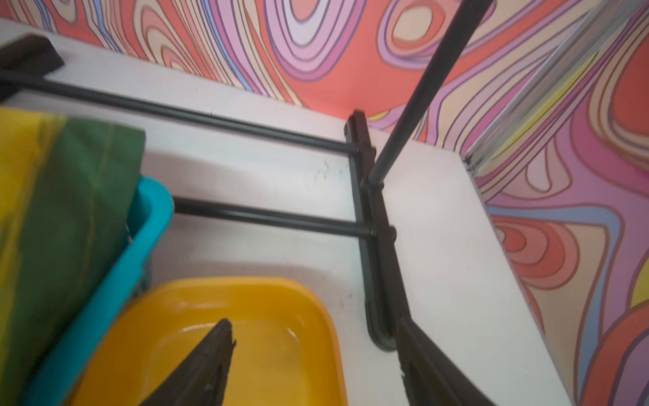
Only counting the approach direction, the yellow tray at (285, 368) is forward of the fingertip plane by 2.4 inches.
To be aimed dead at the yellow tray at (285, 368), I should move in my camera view down.
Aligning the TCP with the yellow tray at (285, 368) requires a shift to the left.
